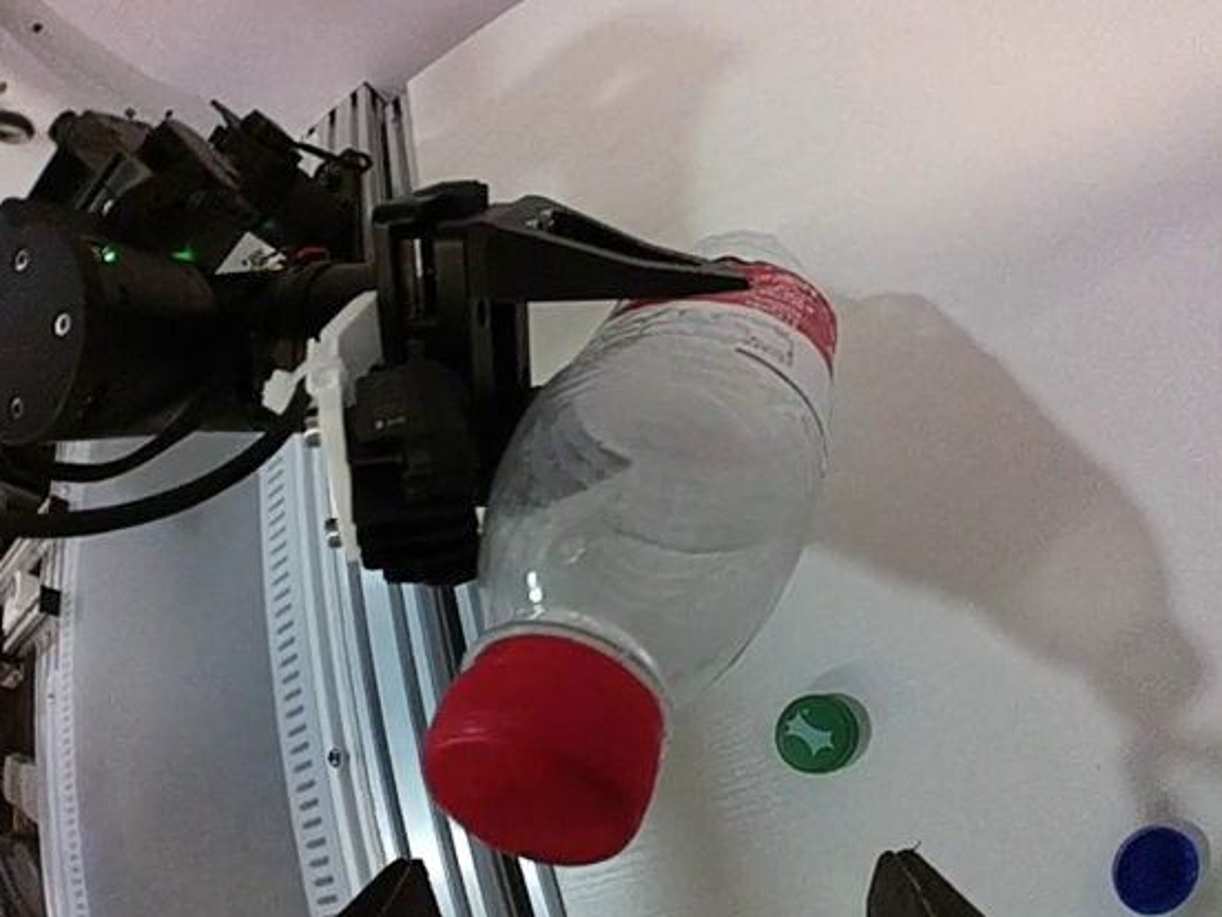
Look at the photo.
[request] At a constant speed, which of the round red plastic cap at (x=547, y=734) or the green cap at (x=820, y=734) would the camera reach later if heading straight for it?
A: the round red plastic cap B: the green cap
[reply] B: the green cap
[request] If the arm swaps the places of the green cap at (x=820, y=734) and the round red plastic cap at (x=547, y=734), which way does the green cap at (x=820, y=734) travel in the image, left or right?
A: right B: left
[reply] B: left
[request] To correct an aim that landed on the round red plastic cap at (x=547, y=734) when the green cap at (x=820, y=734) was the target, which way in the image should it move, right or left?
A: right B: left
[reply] A: right
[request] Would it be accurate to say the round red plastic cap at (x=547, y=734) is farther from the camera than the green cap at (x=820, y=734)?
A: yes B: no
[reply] B: no
